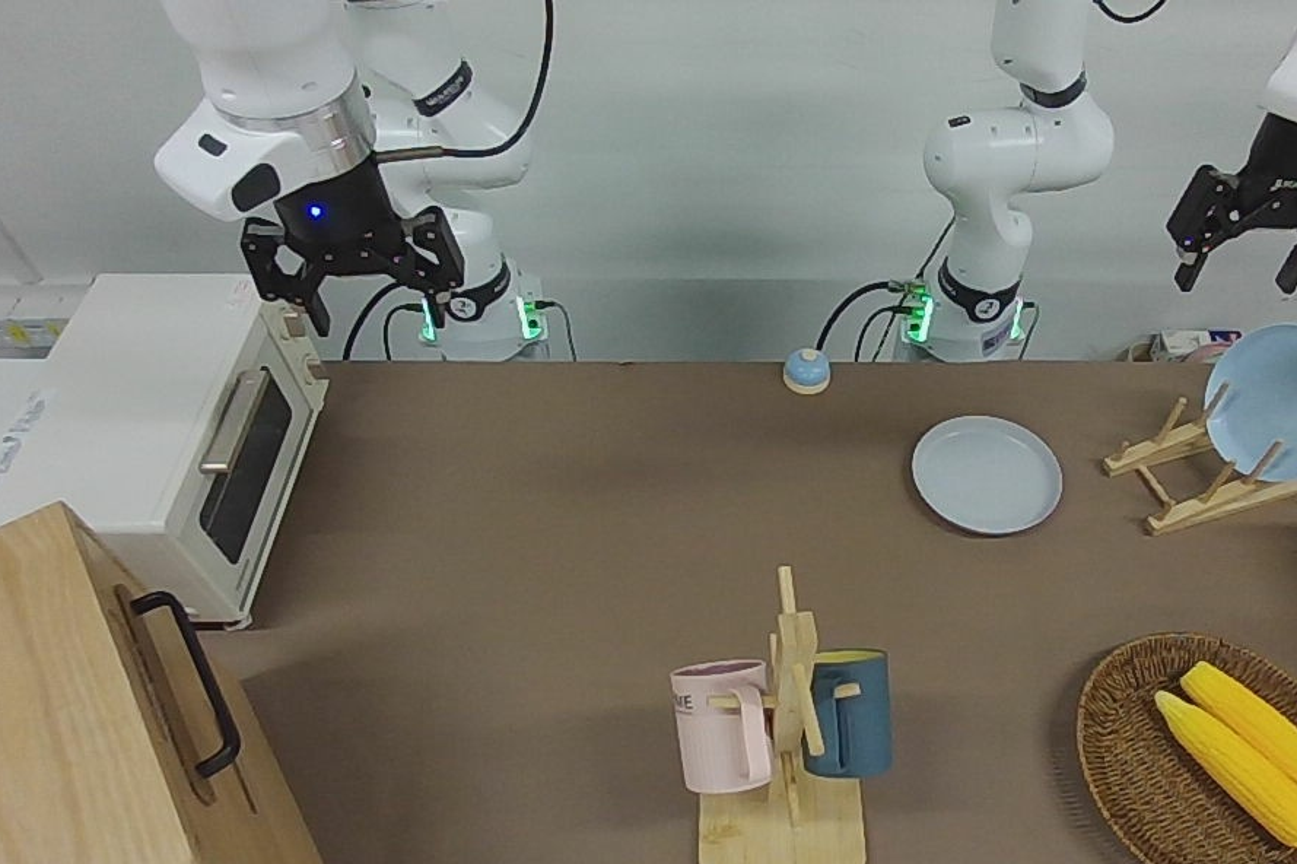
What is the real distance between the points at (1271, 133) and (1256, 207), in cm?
5.7
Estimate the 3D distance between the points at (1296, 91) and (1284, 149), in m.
0.074
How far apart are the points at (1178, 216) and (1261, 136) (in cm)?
7.8
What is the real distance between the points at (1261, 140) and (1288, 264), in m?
0.134
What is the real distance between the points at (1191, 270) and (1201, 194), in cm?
7.2
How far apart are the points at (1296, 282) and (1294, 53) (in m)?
0.215
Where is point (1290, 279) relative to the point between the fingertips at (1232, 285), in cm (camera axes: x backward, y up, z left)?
1.3, 0.2, -4.3
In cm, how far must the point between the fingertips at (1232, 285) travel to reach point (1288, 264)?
4.7
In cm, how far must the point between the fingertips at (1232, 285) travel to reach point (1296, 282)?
5.0
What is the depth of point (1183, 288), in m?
0.773
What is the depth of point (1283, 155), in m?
0.671
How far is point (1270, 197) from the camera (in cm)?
70.5
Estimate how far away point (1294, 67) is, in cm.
60.9
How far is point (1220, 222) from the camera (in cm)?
73.1
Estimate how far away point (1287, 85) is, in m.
0.604
